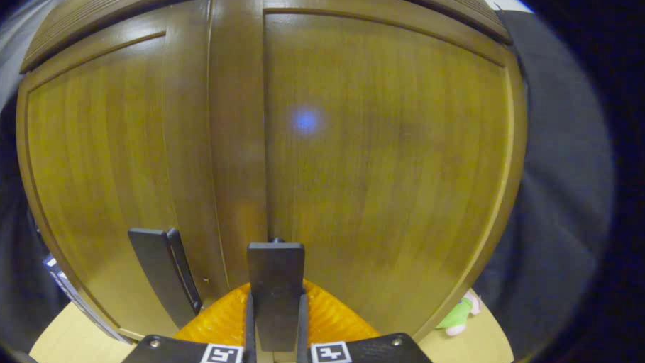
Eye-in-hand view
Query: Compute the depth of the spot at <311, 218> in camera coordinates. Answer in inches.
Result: roughly 6 inches
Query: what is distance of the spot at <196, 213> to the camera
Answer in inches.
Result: roughly 5 inches
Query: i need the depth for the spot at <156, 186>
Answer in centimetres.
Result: roughly 13 centimetres
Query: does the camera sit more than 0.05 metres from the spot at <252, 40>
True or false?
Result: true
